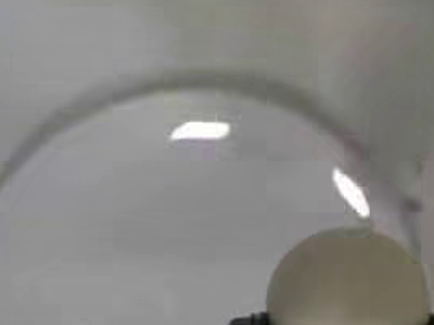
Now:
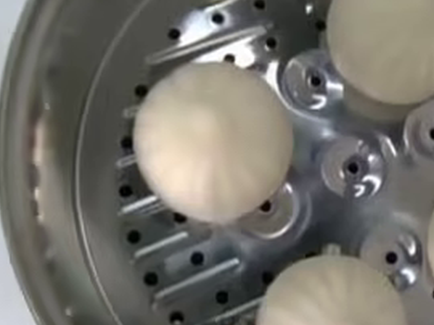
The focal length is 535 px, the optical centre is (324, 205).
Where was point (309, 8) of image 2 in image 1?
out of view
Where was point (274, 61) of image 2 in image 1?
out of view
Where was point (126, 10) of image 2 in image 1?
out of view
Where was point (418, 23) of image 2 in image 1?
out of view
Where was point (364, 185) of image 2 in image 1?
out of view
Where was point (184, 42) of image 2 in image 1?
out of view
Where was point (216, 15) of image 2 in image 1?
out of view
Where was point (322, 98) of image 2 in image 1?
out of view
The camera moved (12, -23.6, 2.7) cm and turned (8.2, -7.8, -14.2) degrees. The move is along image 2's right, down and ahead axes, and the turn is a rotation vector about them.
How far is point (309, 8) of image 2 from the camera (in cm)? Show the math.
In image 1: out of view, so can't triangulate
Estimated depth: about 29.5 cm
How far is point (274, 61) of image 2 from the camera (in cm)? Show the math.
In image 1: out of view, so can't triangulate
Estimated depth: about 28.7 cm
